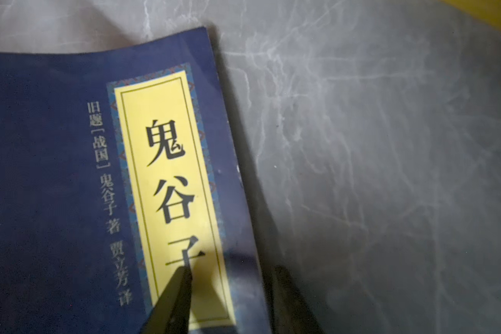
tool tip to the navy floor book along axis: 0.017 metres
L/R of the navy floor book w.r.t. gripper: Left
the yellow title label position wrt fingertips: Left 0.020 metres, up 0.021 metres, forward 0.015 metres
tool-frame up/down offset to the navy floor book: Up 0.029 metres
